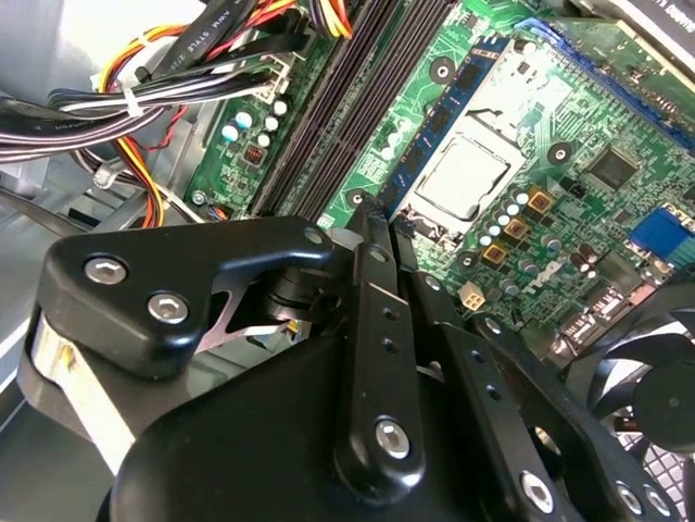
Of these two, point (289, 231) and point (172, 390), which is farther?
point (289, 231)

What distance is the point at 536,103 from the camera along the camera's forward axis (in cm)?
20.4

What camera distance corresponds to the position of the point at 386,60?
7.57 inches

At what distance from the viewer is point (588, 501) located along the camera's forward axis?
7.9 centimetres

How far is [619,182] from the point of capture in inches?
8.71

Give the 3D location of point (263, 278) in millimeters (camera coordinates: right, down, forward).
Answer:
(-20, 5, 107)

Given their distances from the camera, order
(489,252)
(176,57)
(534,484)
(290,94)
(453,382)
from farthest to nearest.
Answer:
(489,252), (290,94), (176,57), (453,382), (534,484)

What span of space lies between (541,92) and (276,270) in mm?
166

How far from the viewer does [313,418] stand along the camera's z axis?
0.224 feet

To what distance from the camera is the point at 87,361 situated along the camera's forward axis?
67mm

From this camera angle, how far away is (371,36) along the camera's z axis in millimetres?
186

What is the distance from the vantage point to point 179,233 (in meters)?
0.089

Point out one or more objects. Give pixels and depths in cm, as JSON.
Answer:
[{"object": "processor socket", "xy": [462, 179], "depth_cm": 21.8}]

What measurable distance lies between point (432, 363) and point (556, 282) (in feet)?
0.632

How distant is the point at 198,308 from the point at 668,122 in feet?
0.688

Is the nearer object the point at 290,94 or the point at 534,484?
the point at 534,484

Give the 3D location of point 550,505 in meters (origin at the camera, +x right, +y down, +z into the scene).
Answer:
(0.030, 0.036, 0.063)

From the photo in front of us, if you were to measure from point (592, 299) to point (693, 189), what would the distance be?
7.8 cm
